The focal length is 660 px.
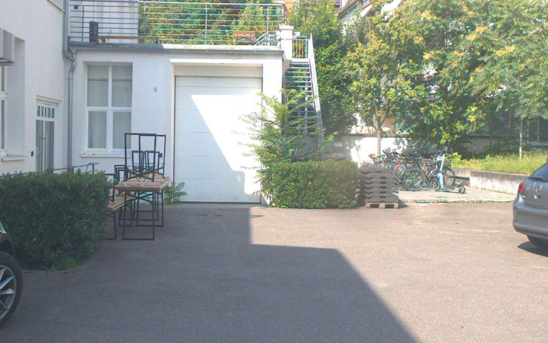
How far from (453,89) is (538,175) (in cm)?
1502

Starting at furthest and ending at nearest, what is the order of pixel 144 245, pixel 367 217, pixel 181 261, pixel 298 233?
pixel 367 217 → pixel 298 233 → pixel 144 245 → pixel 181 261

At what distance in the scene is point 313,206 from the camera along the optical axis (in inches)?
622

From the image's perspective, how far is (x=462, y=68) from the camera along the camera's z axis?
23.6 metres

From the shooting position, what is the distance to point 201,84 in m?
18.3

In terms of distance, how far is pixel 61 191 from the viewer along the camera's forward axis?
7.58 meters

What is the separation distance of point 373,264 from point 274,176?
7.84m

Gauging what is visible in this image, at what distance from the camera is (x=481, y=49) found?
76.4 feet

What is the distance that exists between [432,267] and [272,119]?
991 centimetres

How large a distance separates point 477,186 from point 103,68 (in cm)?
1250

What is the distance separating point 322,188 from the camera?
15707mm

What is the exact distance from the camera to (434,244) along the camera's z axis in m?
10.3

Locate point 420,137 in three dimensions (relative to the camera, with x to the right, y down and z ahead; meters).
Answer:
(5.90, -1.31, 26.32)

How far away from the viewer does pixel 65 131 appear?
17.4 meters

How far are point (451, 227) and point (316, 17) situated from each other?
59.5 feet

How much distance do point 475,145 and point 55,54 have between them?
1952 centimetres

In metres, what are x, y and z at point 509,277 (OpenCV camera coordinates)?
(2.75, 1.18, 7.71)

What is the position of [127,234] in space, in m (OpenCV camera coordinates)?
(-2.30, 0.95, 10.38)

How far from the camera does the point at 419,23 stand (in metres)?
25.5

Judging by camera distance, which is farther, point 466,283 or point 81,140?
point 81,140

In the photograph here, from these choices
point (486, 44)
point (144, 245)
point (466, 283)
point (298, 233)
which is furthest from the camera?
point (486, 44)

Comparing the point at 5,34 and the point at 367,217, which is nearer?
the point at 5,34

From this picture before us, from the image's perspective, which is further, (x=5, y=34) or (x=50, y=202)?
(x=5, y=34)
